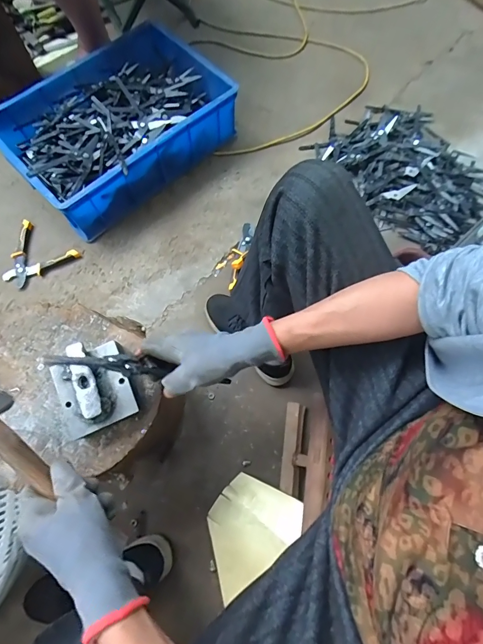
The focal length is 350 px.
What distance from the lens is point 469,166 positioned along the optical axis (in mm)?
894

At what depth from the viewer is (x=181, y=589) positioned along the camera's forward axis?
660 mm

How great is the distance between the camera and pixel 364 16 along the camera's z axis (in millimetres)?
993

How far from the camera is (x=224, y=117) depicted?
84.9cm

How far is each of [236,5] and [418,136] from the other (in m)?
0.683

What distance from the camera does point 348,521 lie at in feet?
1.240

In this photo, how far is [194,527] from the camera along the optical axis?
0.705 meters

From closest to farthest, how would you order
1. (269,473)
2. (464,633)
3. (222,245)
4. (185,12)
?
(464,633) < (269,473) < (222,245) < (185,12)

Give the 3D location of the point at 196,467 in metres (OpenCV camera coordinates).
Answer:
(-0.091, 0.291, 0.735)

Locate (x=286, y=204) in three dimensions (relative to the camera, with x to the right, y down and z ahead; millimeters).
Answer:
(49, -130, 381)

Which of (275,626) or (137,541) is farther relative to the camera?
(137,541)

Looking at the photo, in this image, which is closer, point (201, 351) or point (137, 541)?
point (201, 351)

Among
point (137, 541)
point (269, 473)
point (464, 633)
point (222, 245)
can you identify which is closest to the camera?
point (464, 633)

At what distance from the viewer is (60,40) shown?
1.049 metres

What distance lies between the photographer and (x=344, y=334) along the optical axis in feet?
1.219

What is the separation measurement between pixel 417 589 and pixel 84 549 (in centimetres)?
25.9

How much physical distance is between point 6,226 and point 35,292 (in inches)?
7.79

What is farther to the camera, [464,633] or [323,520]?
[323,520]

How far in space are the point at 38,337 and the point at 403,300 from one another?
17.79 inches

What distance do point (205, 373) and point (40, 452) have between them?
0.242 metres

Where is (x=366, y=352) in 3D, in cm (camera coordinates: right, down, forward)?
(15.1, 3.6, 42.7)

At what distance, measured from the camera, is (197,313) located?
80.5 cm

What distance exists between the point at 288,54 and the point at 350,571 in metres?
1.244
